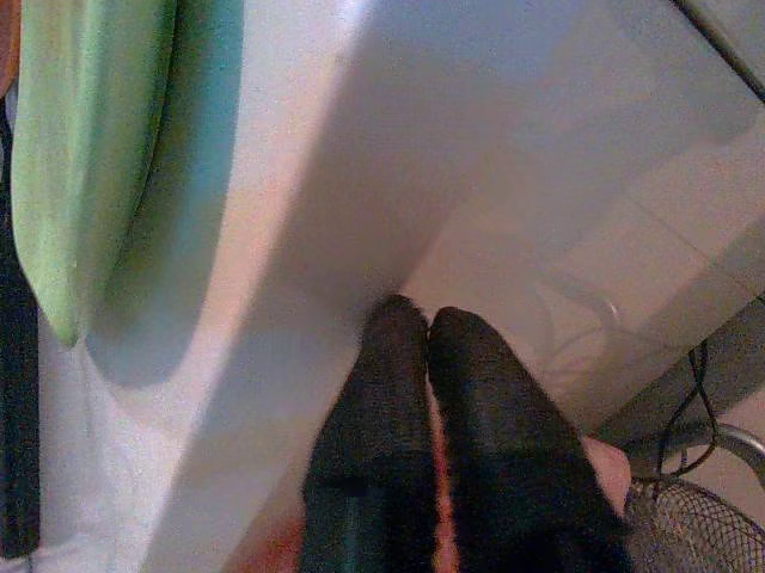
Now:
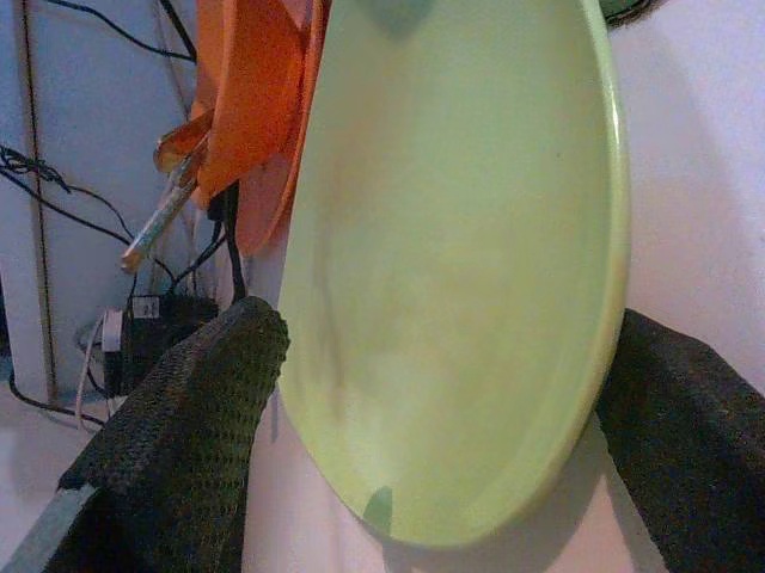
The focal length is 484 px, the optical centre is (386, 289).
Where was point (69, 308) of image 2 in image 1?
out of view
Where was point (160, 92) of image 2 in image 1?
out of view
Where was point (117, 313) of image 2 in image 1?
out of view
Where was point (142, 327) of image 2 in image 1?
out of view
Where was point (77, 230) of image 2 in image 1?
out of view
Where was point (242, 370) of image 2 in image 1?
on the gripper
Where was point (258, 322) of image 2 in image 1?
on the gripper
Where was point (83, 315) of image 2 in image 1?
out of view
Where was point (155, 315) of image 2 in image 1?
out of view
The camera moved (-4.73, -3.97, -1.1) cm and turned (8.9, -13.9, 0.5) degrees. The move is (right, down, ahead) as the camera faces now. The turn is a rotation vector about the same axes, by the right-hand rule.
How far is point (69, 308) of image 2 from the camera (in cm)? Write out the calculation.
In image 1: out of view, so can't triangulate
Depth by eye ≈ 60.8 cm
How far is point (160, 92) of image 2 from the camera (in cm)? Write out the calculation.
In image 1: out of view, so can't triangulate
Depth by eye ≈ 48.4 cm
